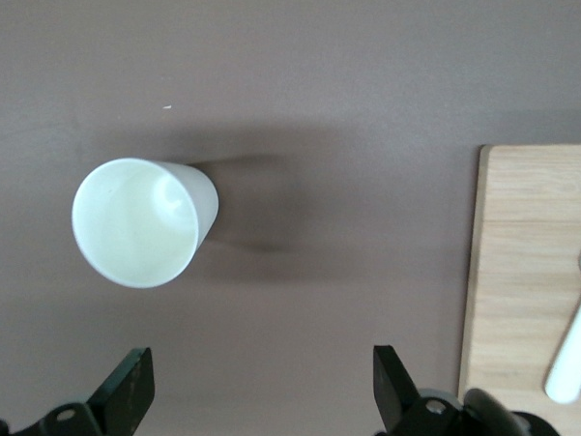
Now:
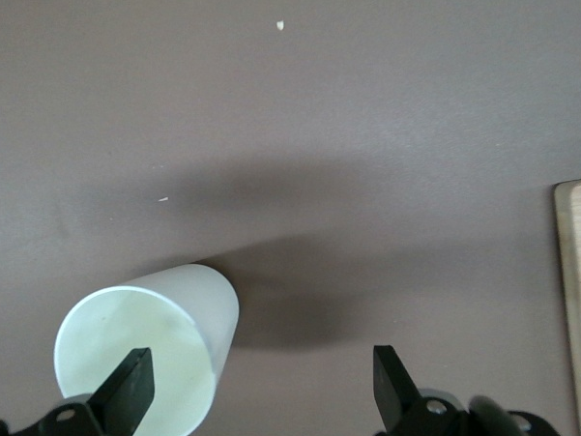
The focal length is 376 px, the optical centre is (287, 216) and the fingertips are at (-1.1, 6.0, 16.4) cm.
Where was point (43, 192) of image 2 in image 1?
[60, 84]
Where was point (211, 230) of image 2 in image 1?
[205, 140]
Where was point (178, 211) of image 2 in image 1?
[178, 119]
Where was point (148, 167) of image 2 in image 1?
[157, 77]
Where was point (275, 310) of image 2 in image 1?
[248, 213]
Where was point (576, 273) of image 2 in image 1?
[482, 214]
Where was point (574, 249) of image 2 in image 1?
[484, 196]
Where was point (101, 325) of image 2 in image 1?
[108, 196]
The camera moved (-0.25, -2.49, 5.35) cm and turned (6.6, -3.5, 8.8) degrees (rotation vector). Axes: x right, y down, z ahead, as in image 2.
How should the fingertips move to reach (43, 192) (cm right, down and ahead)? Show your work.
In image 1: (60, 84)
Lens distortion: small
With the camera's turn undone = (60, 84) rotated by (-6.6, 3.5, -8.8) degrees = (83, 166)
Parallax in x = 83 − 43 = 40 px
Pixels from centre = 83 − 287 = -204 px
Depth = (focal length × move right − pixels from centre × move ahead) / parallax = (376 × (-0.25) − (-204) × 5.35) / 40 = (-94 − (-1091.4)) / 40 = 997.4 / 40 = 24.9 cm
Right of the camera ≈ -16.4 cm
Down from the camera ≈ -1.6 cm
Offset = (right, down, depth) − fingertips = (-16.4, -1.6, 24.9) − (-1.1, 6.0, 16.4) = (-15.3, -7.6, 8.5) cm
Between the fingers? no
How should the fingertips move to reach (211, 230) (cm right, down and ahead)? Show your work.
In image 1: (205, 140)
Lens distortion: small
With the camera's turn undone = (205, 140) rotated by (-6.6, 3.5, -8.8) degrees = (223, 196)
Parallax in y = 196 − 230 = -34 px
Pixels from centre = 196 − 216 = -20 px
Depth = (focal length × move down − pixels from centre × move ahead) / parallax = (376 × (-2.49) − (-20) × 5.35) / (-34) = (-936.24 − (-107)) / (-34) = -829.24 / (-34) = 24.4 cm
Right of the camera = (x − centre x) × depth / focal length = (211 − 287) × 24.4 / 376 = -4.9 cm
Down from the camera = (y − centre y) × depth / focal length = (230 − 216) × 24.4 / 376 = 0.9 cm
Offset = (right, down, depth) − fingertips = (-4.9, 0.9, 24.4) − (-1.1, 6.0, 16.4) = (-3.8, -5.1, 8.0) cm
Between the fingers? no
